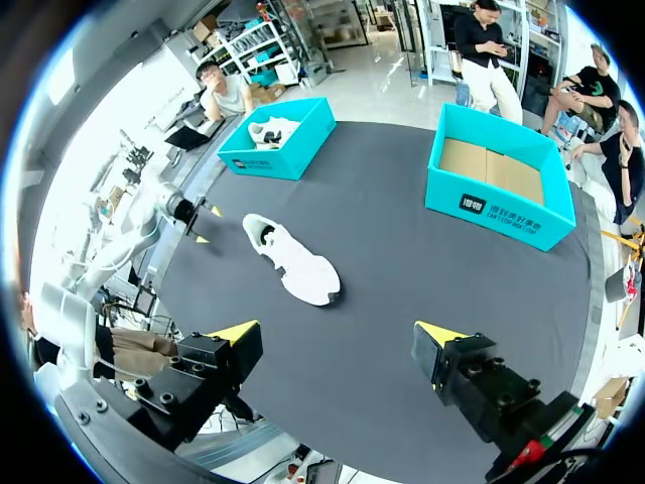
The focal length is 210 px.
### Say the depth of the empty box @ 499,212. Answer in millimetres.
353

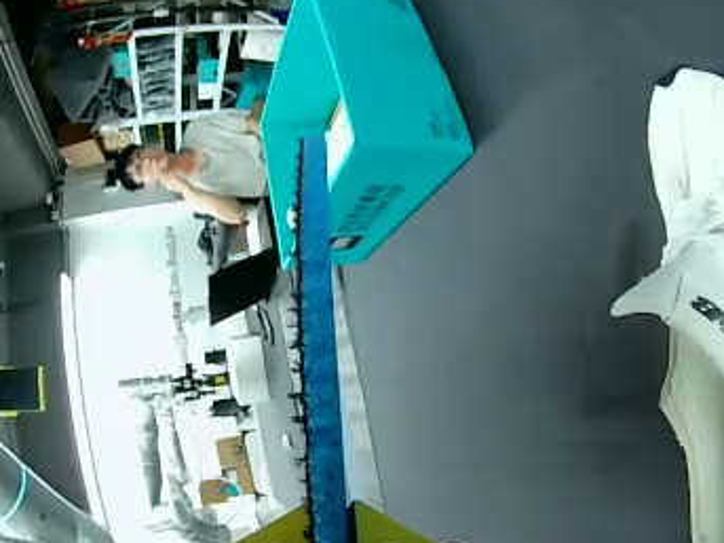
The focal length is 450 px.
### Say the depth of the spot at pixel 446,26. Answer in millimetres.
463

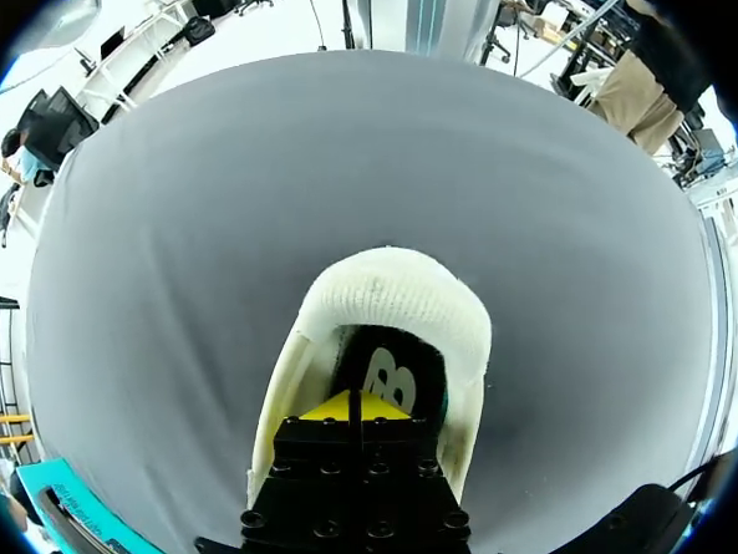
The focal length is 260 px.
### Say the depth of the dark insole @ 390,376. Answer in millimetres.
112

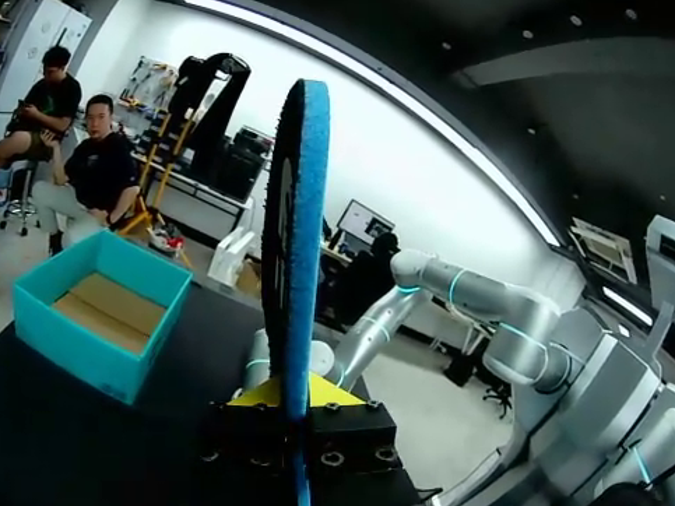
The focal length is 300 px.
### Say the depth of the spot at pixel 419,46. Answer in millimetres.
2490

